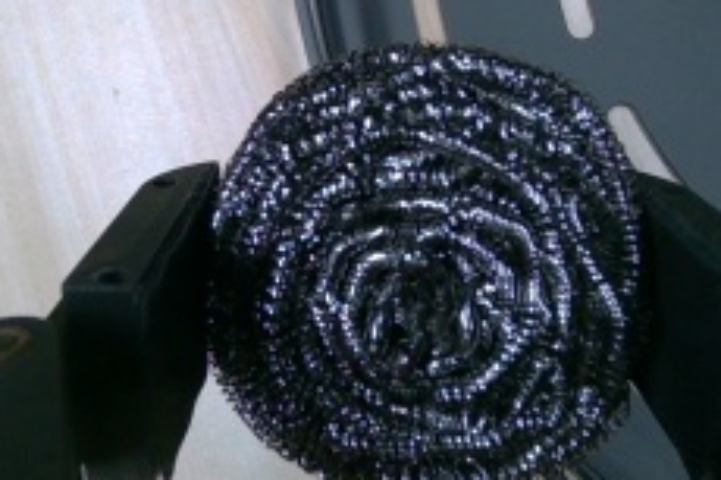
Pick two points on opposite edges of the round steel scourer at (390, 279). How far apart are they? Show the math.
Physical size ≈ 4.5 cm
Edges: (214, 279), (637, 279)
Apparent size = 637 - 214 = 423 px
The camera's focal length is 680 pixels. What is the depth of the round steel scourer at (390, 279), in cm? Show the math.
Distance = focal length × physical size / apparent size = 680 × 4.5 / 423 = 7.2 cm
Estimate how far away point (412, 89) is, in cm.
7.0
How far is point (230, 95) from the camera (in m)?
0.201
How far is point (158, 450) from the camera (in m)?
0.066
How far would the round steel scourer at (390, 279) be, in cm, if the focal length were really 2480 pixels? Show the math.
Distance = focal length × physical size / apparent size = 2480 × 4.5 / 423 = 26.4 cm
